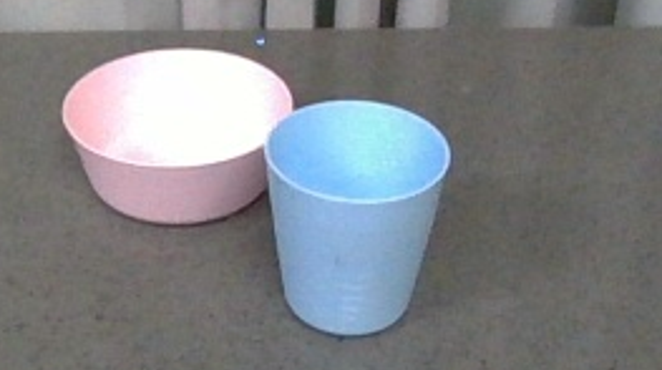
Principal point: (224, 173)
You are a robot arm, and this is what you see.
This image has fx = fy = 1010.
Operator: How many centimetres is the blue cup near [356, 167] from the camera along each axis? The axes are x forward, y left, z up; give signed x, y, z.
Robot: (46.0, -6.0, 0.3)
